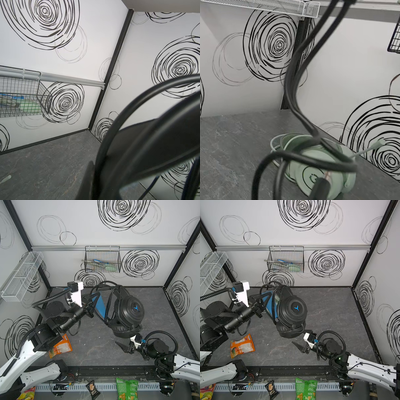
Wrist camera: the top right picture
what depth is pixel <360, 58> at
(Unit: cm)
81.2
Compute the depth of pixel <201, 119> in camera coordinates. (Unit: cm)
66.6
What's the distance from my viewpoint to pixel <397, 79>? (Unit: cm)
74.3
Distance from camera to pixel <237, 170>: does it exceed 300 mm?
yes
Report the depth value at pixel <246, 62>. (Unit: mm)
816
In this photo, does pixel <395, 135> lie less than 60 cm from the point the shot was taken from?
no
